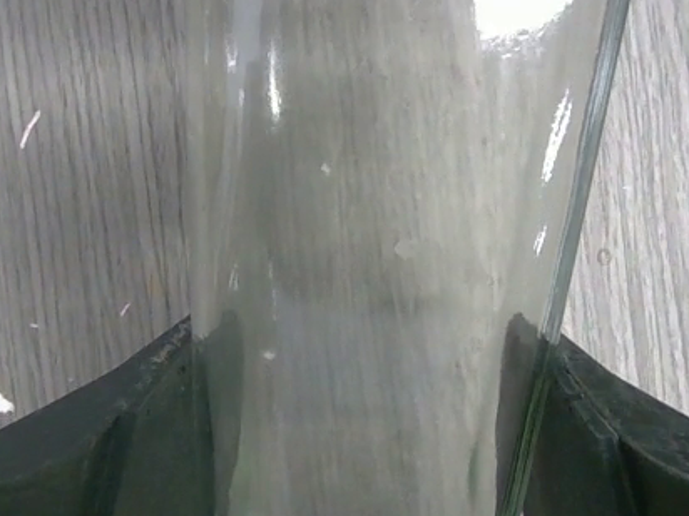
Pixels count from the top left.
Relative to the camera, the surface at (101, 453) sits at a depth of 8.2cm.
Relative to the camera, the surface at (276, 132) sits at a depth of 18.4cm.
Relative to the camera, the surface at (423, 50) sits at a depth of 18.6cm.
